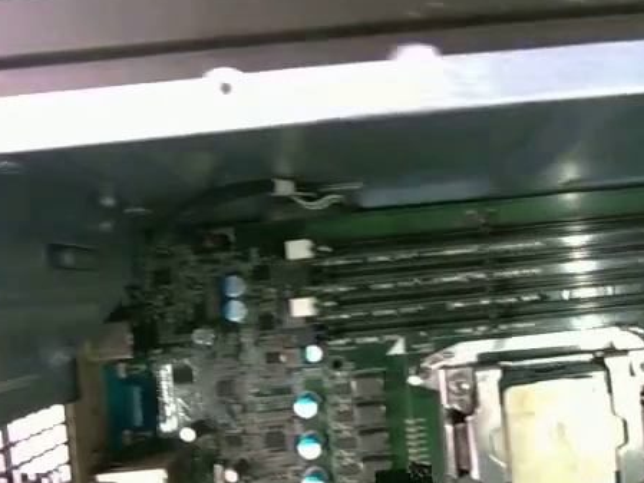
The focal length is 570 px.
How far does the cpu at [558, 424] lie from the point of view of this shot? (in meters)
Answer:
About 0.197 m.
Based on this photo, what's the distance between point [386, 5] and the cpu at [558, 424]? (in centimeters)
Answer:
Just about 17.8 cm.
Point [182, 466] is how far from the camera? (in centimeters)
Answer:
Close to 21.1 cm.
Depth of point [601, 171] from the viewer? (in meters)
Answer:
0.184 m.
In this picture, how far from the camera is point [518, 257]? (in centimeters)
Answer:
The depth is 21.0 cm.
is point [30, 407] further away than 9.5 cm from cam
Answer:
yes
